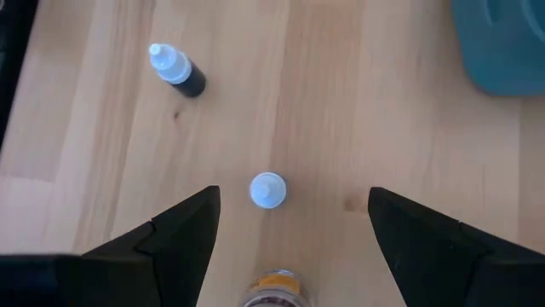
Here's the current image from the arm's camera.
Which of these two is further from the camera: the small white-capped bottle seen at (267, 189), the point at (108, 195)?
the point at (108, 195)
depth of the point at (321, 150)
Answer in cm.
approx. 16.7cm
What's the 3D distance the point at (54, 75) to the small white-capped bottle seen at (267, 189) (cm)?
approx. 18.0cm
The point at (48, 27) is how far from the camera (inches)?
approx. 7.9in
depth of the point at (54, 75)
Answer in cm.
approx. 19.4cm
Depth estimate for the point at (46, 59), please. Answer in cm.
approx. 19.6cm
